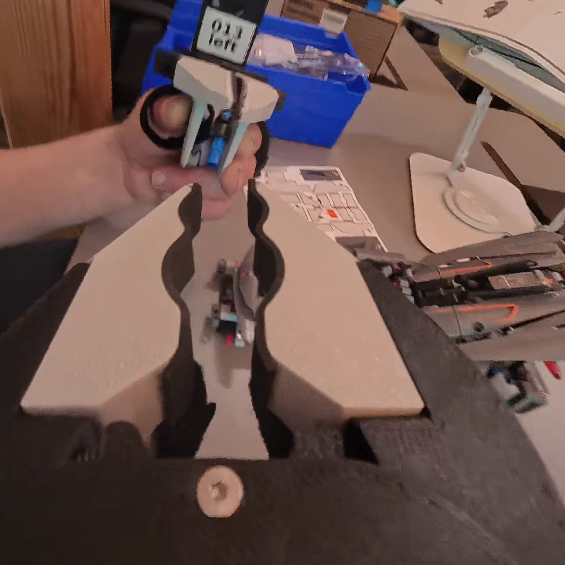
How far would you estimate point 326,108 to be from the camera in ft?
1.668

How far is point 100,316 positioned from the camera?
0.250ft

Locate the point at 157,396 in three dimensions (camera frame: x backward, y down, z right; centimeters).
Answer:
(-7.1, 2.0, -2.3)

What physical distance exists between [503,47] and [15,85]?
2.495 ft

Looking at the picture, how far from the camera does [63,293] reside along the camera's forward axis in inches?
3.13

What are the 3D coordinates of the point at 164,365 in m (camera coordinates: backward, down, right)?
(-0.070, 0.014, -0.022)

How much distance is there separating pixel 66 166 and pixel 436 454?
0.338 m

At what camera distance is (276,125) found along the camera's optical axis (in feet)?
1.739

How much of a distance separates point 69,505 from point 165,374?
24mm

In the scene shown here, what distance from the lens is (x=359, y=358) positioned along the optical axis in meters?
0.077

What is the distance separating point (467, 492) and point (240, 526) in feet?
0.105

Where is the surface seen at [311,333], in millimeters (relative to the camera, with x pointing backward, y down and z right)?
(-80, 9, 5)

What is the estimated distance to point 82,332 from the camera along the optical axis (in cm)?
7.3

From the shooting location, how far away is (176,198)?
0.370ft

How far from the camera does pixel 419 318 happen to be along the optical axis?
0.286 ft

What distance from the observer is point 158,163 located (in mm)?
268
